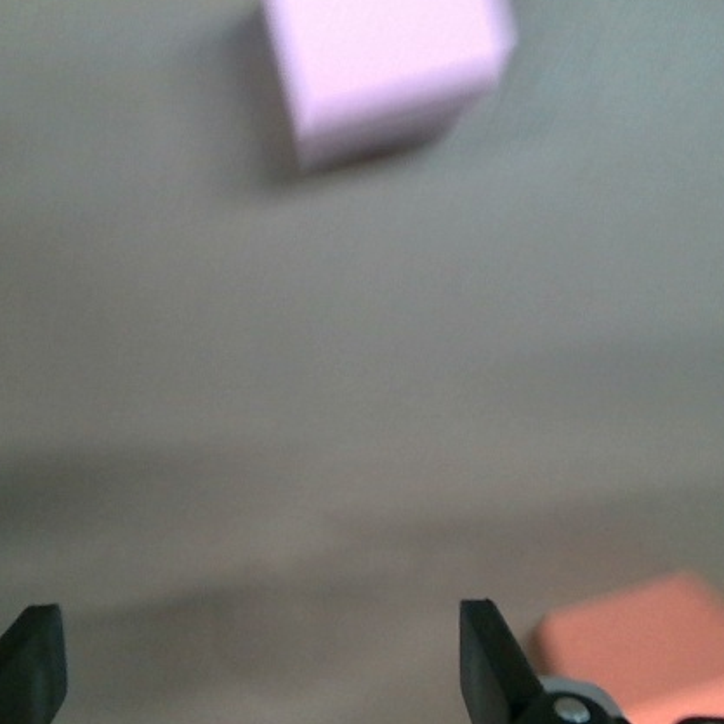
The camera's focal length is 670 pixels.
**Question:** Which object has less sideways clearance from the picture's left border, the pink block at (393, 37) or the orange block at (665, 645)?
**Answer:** The pink block

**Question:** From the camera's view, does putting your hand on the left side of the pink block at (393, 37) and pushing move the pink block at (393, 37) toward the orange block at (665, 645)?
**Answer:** Yes

